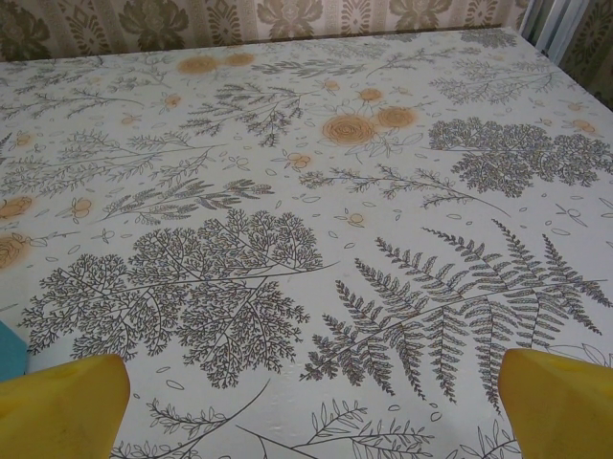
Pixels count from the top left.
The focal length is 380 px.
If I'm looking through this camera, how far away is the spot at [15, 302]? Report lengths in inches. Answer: I'd estimate 7.6 in.
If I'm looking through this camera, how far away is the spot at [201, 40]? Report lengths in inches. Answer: I'd estimate 15.9 in.
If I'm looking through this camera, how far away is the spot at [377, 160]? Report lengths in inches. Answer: I'd estimate 10.3 in.
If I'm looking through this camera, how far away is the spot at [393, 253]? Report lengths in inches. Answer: I'd estimate 8.2 in.
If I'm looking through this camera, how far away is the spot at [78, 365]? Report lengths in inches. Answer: I'd estimate 3.3 in.
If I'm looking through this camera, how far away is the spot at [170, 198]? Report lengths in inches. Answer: I'd estimate 9.5 in.
